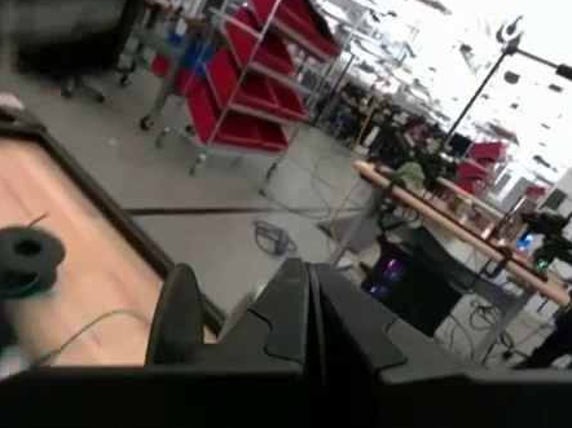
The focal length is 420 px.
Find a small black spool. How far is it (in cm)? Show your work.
Pixel: (25, 250)
Opposite edges: (17, 226), (38, 291)
Size in the image = sqrt((38 - 17)^2 + (291 - 226)^2) = 68 px
Physical size ≈ 6.8 cm
Depth = focal length * physical size / size in the image = 420 * 6.8 / 68 = 42.0 cm
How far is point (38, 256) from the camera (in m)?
0.396
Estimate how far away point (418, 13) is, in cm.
469.0
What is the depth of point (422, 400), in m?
0.046
